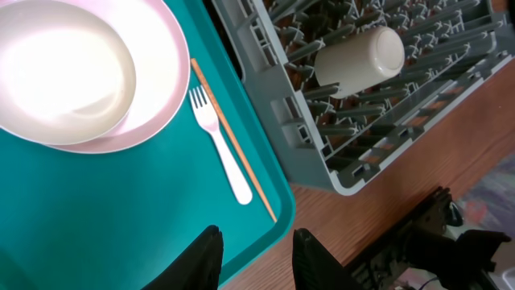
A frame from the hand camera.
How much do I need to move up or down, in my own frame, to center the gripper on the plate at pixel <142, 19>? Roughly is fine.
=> Up: 7 cm
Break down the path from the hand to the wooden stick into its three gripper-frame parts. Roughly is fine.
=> Left: 8 cm, up: 3 cm, forward: 25 cm
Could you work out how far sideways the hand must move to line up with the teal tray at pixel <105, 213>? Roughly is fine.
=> Left: 16 cm
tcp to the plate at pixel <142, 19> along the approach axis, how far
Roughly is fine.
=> 24 cm
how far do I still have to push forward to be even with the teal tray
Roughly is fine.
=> 15 cm
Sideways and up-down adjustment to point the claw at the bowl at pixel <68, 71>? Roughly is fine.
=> Left: 19 cm, up: 3 cm
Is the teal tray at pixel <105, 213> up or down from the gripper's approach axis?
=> Down
